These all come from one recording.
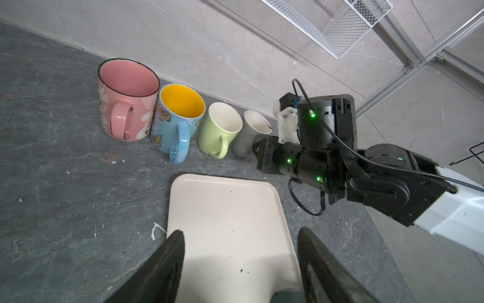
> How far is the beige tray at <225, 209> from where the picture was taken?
359 millimetres.
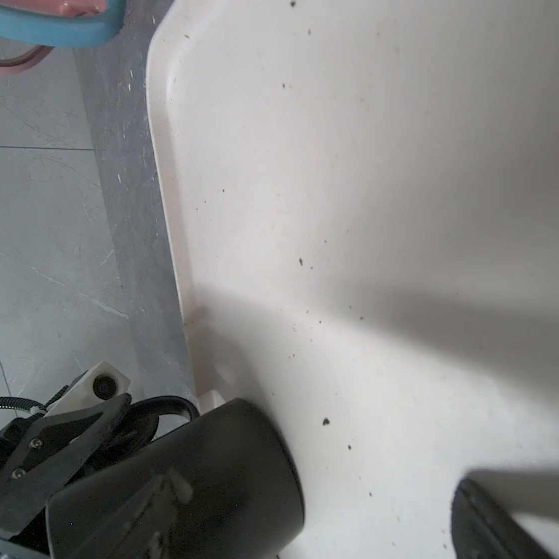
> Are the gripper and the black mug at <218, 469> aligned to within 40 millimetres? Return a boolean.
False
